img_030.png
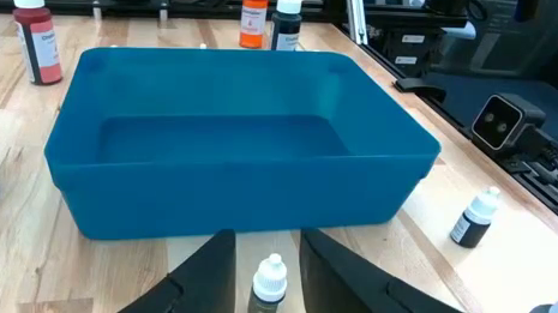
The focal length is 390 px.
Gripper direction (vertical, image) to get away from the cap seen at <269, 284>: up.
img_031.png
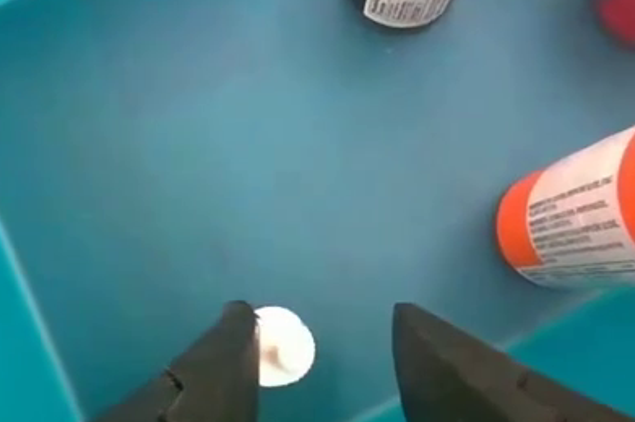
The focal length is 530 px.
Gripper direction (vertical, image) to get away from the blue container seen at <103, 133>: down.
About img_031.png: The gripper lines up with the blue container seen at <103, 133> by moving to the left.
